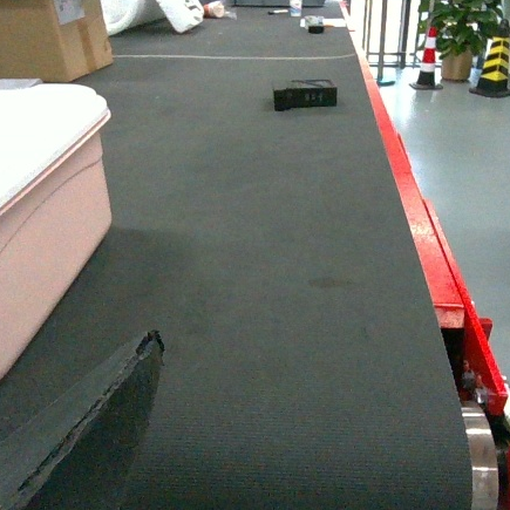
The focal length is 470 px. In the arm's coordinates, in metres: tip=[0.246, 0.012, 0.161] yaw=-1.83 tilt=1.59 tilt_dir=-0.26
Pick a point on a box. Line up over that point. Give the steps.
Box: pixel (5, 253)
Spot straight below the gripper: below the picture
Offset right in the picture ≈ -0.226 m
Offset up in the picture ≈ 0.206 m
Picture right, in the arm's axes = (cos(yaw), sin(yaw)) = (cos(-1.83), sin(-1.83)) = (-0.256, -0.967)
Picture up, in the arm's axes = (-sin(yaw), cos(yaw)) = (0.967, -0.256)
Move = offset right * picture right + offset up * picture up = -0.226 * (-0.256, -0.967) + 0.206 * (0.967, -0.256) = (0.257, 0.166) m
Target = tip + move = (0.246, 0.012) + (0.257, 0.166) = (0.503, 0.178) m
Length of the move = sqrt(0.257^2 + 0.166^2) = 0.306 m
Lined up to begin with (within 0.02 m)? 0.306 >= 0.02, so no
